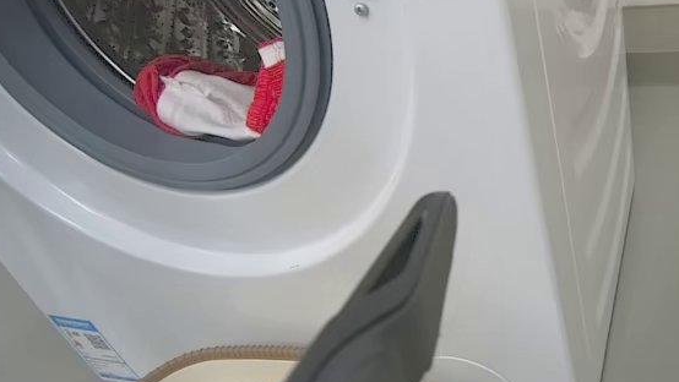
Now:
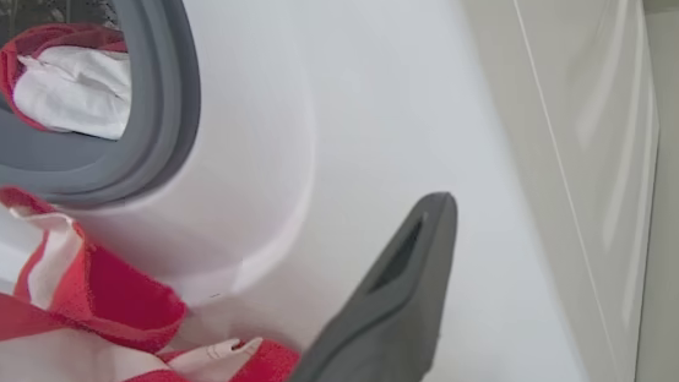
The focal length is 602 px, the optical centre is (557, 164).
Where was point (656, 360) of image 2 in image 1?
[621, 363]
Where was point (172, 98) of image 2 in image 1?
[305, 117]
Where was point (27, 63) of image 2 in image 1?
[167, 81]
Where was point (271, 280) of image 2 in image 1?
[345, 256]
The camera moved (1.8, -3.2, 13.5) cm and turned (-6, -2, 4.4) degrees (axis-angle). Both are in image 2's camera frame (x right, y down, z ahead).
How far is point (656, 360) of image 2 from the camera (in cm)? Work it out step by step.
In image 1: (621, 363)
Lens distortion: small
Corrected for the turn = (621, 363) rotated by (6, 2, -4.4) degrees = (653, 290)
Parallax in y = 290 - 360 = -70 px
Pixels from centre = 290 - 164 = 126 px
Depth = (focal length * move down - pixels from centre * move ahead) / parallax = (602 * (-3.2) - 126 * 13.5) / (-70) = (-1926.4 - 1701) / (-70) = -3627.4 / (-70) = 51.8 cm
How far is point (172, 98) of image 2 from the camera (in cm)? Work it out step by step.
In image 1: (305, 117)
Lens distortion: small
Corrected for the turn = (305, 117) rotated by (6, 2, -4.4) degrees = (321, 73)
Parallax in x = 321 - 172 = 149 px
Pixels from centre = 321 - 557 = -236 px
Depth = (focal length * move right - pixels from centre * move ahead) / parallax = (602 * 1.8 - (-236) * 13.5) / 149 = (1083.6 - (-3186)) / 149 = 4269.6 / 149 = 28.7 cm
